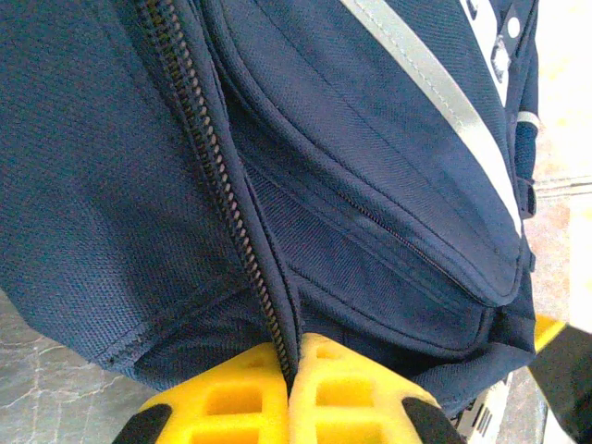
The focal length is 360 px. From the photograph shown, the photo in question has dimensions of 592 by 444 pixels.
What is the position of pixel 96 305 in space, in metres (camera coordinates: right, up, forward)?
(-0.053, -0.022, 0.098)

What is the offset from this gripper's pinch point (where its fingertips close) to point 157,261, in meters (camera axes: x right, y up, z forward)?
(-0.040, 0.024, 0.012)

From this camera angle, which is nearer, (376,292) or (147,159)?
(147,159)

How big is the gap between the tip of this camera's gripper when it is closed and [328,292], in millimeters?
45

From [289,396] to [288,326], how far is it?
0.016m

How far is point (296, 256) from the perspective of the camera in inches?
5.03

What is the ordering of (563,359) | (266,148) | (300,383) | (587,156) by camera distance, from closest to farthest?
1. (300,383)
2. (266,148)
3. (563,359)
4. (587,156)

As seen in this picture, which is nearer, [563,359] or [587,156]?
[563,359]

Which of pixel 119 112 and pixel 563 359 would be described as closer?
pixel 119 112

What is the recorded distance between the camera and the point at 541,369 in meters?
0.226

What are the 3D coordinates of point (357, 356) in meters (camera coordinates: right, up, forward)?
(0.014, -0.029, 0.078)

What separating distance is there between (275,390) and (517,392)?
49.4 centimetres

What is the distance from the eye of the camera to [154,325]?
0.338 ft

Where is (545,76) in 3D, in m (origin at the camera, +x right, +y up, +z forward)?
(0.365, 0.211, 0.518)

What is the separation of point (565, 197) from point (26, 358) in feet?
2.651

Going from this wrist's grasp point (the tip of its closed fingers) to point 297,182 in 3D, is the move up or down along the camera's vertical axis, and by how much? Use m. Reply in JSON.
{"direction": "up", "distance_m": 0.049}

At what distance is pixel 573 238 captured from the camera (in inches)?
28.18

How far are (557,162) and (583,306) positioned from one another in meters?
0.272

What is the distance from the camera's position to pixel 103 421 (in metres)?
0.144

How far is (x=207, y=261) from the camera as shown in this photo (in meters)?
0.111

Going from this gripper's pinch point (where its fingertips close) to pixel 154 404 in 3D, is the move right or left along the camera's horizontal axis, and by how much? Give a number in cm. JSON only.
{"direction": "left", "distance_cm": 2.5}

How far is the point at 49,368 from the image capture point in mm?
134

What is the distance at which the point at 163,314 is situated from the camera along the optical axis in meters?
0.104

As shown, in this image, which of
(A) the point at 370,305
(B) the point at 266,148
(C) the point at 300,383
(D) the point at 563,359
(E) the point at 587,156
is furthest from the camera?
(E) the point at 587,156

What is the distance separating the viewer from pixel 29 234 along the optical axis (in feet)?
0.310

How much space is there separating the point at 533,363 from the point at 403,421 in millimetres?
227

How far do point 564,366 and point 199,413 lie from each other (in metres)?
0.251
